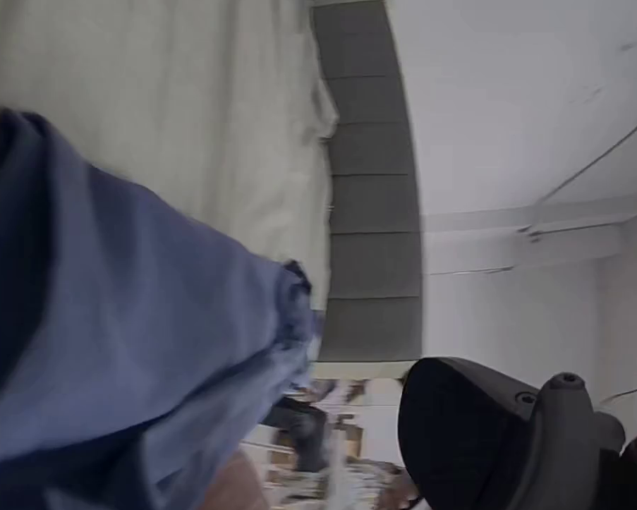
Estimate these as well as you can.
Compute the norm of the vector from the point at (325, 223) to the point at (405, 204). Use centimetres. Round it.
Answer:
~23 centimetres
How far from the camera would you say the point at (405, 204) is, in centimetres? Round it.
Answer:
Roughly 107 centimetres.
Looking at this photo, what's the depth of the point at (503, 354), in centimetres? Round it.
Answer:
The point at (503, 354) sits about 580 centimetres away.
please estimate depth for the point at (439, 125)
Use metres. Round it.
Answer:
About 2.45 metres from the camera.
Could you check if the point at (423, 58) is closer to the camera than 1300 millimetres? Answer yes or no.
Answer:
no
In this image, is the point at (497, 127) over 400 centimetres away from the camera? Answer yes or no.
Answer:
no
